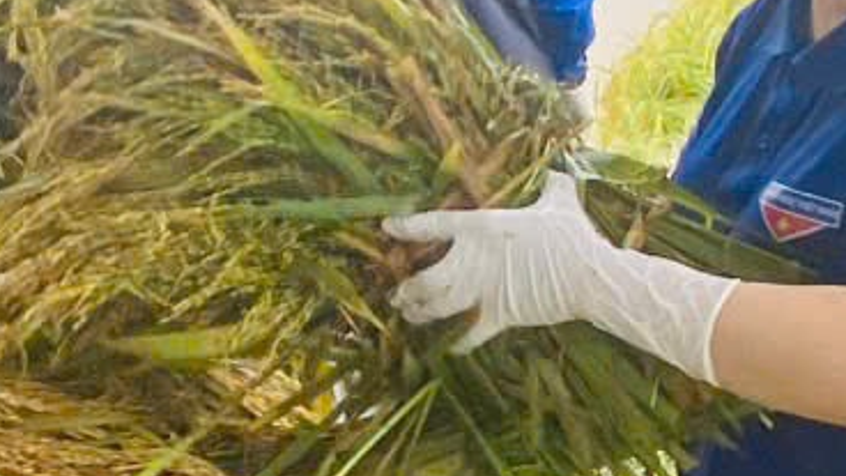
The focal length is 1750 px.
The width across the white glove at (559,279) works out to 9.0 cm.
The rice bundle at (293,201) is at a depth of 109.6 cm.
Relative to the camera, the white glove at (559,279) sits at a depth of 111.5 cm.
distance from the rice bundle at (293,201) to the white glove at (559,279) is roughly 17.8 cm
